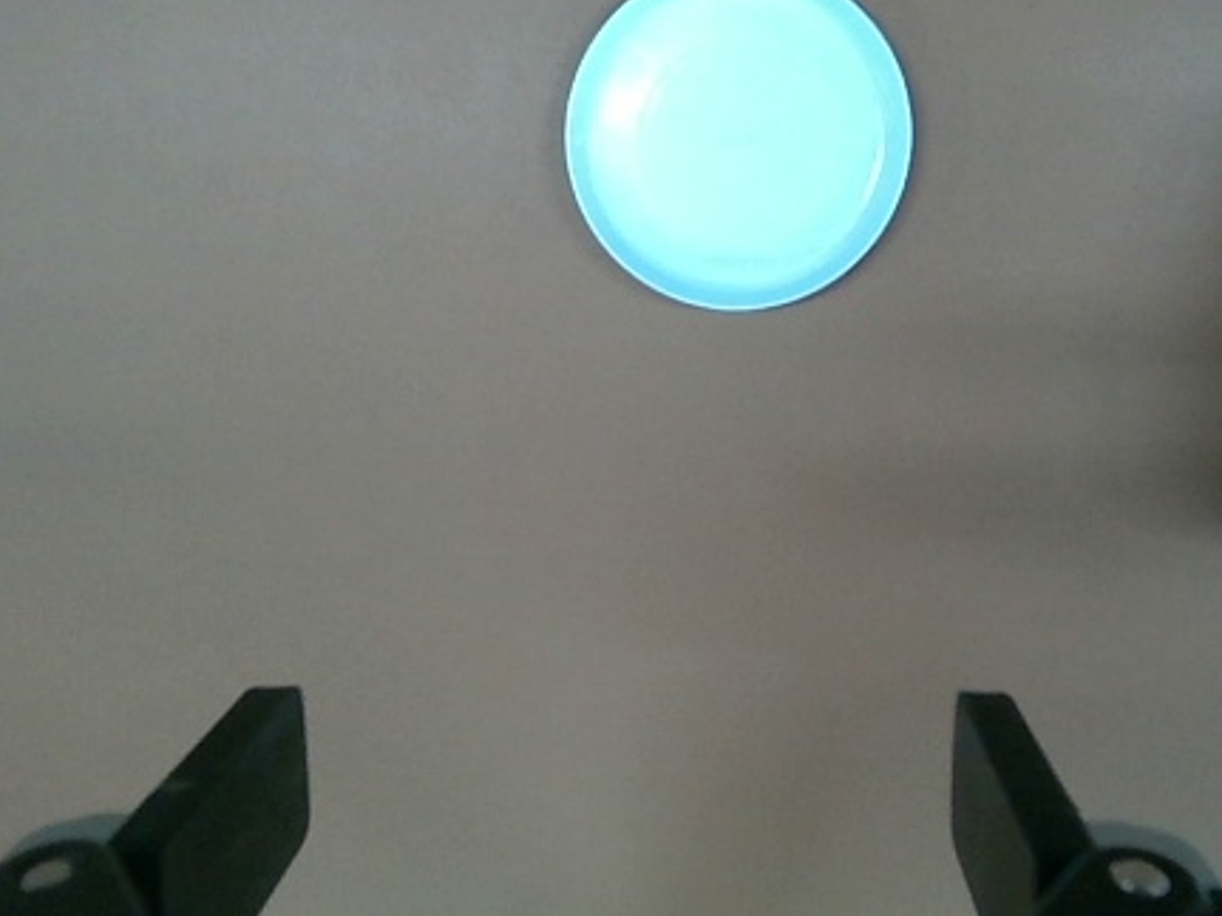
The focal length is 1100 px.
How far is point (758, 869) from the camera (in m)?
0.667
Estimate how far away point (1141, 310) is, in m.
0.607
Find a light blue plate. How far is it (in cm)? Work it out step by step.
Location: (735, 129)
Endpoints: (565, 136), (911, 136)
Size in pixels = 911 - 565 = 346 px
Real size ≈ 18.6 cm
Depth = focal length × real size / size in pixels = 1100 × 18.6 / 346 = 59.1 cm
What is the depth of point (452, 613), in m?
0.655
